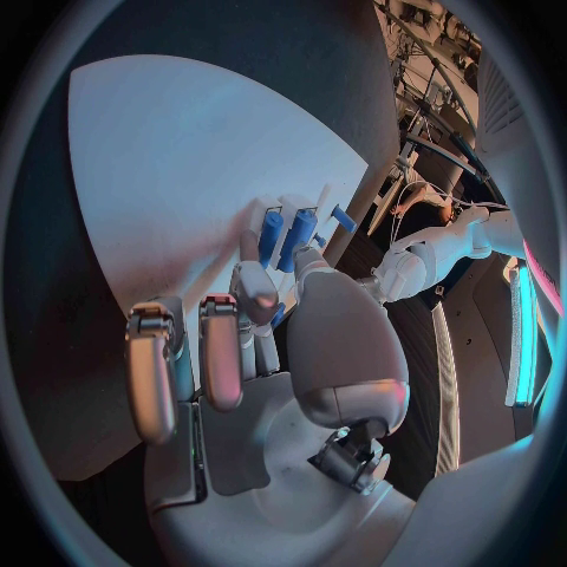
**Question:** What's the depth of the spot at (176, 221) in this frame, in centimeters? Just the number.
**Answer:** 8.0

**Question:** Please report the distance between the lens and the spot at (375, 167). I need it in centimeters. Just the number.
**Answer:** 30.7

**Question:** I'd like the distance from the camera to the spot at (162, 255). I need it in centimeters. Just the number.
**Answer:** 8.4

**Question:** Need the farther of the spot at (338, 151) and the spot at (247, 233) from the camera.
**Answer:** spot at (338, 151)

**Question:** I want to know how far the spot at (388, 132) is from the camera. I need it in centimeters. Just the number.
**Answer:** 24.1

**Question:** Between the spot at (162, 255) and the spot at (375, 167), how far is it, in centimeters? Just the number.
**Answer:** 43.4

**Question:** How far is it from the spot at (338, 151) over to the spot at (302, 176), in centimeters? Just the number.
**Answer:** 6.5

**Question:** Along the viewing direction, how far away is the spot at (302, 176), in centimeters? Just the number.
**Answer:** 14.3

